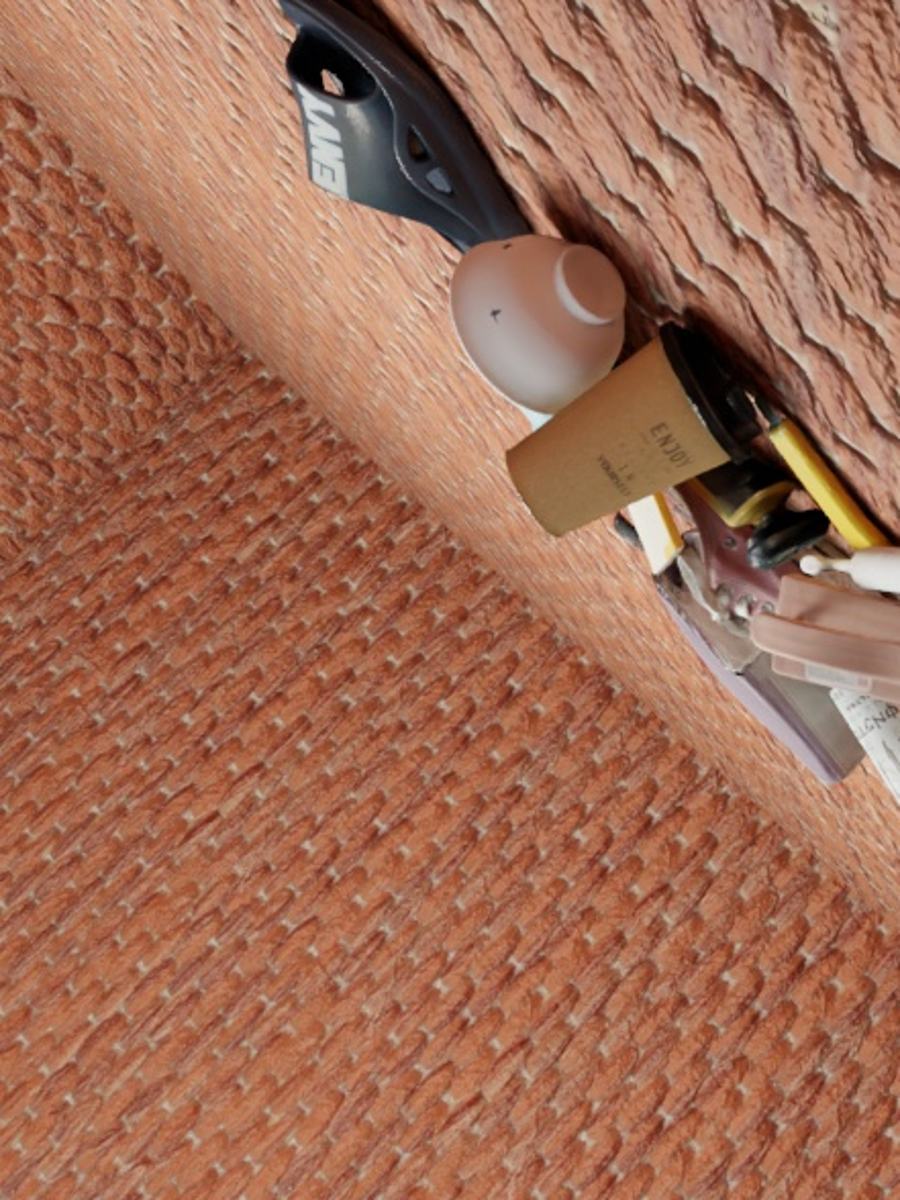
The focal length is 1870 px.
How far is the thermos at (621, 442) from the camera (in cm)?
109.2
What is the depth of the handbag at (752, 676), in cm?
145.6
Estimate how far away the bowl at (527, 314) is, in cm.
111.7
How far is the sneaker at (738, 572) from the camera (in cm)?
128.9
